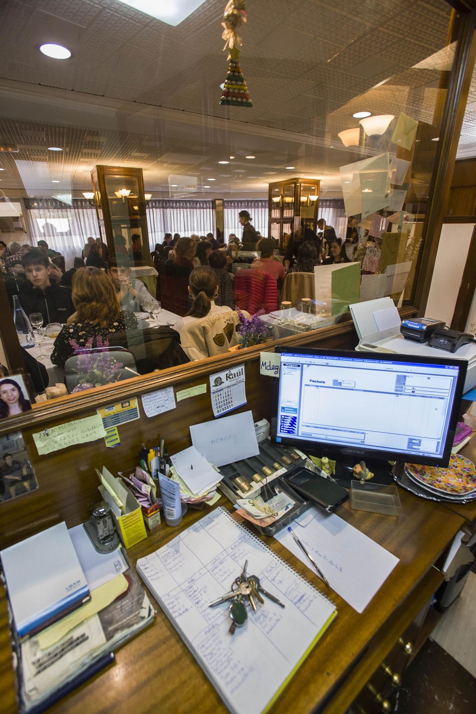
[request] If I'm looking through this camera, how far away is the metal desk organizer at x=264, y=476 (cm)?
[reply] 83.0
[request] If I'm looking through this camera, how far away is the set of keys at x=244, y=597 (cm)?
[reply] 61.1
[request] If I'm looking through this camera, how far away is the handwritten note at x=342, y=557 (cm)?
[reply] 68.9
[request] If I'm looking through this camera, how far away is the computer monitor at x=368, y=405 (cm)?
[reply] 83.5
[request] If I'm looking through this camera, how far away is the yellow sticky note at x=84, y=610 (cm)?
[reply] 58.5
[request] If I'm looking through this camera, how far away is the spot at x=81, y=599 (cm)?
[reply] 59.3
